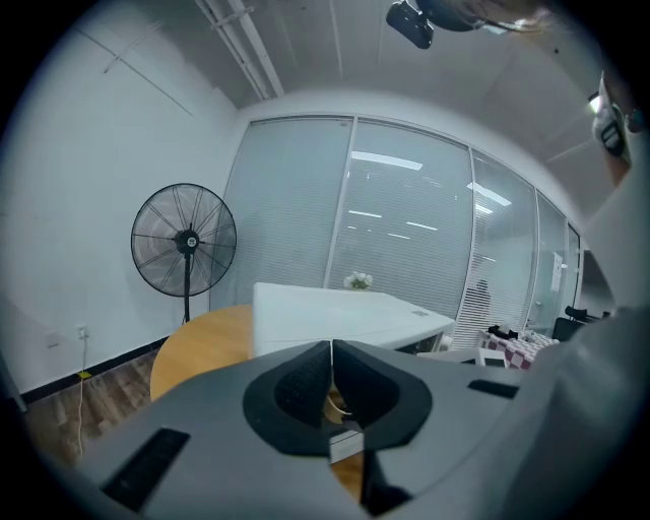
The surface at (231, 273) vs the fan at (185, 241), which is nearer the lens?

fan at (185, 241)

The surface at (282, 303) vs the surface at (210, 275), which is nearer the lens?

surface at (282, 303)

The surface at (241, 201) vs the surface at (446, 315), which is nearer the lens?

surface at (446, 315)

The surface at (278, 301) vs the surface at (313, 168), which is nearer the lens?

surface at (278, 301)

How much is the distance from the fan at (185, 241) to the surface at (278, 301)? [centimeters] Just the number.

105.9

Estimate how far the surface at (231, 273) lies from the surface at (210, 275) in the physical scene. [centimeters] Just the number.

21.4

